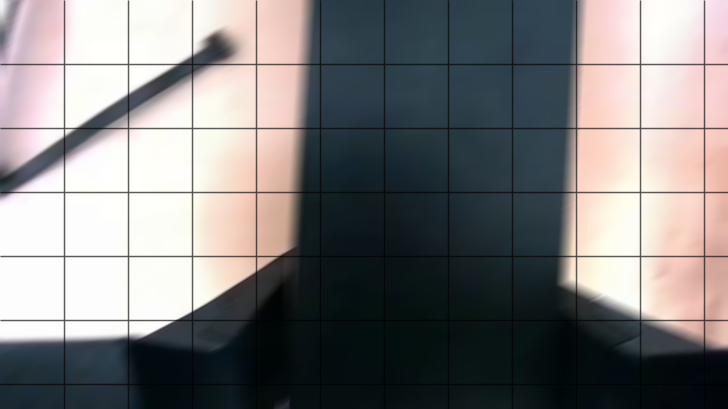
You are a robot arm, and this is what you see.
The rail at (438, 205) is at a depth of 0.068 meters.
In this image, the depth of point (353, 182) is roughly 0.067 meters.
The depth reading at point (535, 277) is 0.069 meters.
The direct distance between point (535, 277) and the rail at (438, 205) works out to 0.023 meters.
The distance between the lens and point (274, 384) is 0.078 meters.
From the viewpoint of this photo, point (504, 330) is 0.069 meters away.
